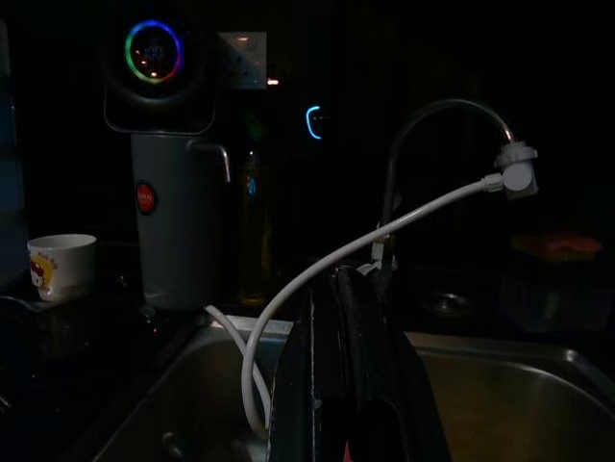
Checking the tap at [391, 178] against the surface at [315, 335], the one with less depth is the surface at [315, 335].
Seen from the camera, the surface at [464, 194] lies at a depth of 432 mm.
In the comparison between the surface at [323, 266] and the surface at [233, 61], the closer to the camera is the surface at [323, 266].
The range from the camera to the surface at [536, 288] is 521 mm.
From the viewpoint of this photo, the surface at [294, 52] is 576 mm away.
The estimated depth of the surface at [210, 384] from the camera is 518 mm.
